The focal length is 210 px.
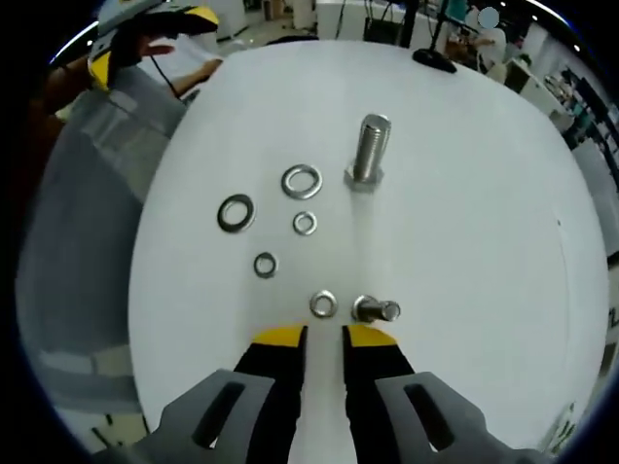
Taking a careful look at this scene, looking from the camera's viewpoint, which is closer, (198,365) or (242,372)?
(242,372)

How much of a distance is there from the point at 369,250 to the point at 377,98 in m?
0.201

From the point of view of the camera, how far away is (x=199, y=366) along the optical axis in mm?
123

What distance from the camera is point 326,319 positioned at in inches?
5.22

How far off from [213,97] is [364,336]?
13.90 inches

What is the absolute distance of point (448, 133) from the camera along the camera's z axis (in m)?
0.189

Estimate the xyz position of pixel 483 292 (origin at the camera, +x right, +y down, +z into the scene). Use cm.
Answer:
(14.9, 5.2, 12.5)

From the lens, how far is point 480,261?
5.32 inches

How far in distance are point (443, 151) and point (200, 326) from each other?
0.288 m

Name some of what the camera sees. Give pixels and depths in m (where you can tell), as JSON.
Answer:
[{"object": "small bolt", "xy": [373, 309]}, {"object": "small washer", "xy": [324, 304], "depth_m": 0.136}]

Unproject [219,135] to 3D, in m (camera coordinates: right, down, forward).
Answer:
(-0.107, -0.113, 0.207)

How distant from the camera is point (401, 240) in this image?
148mm

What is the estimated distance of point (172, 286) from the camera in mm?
149

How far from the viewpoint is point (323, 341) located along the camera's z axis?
0.127m

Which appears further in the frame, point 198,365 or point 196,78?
point 196,78

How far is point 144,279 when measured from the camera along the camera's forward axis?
6.02 inches

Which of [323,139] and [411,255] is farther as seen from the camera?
[323,139]

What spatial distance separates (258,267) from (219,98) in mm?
265
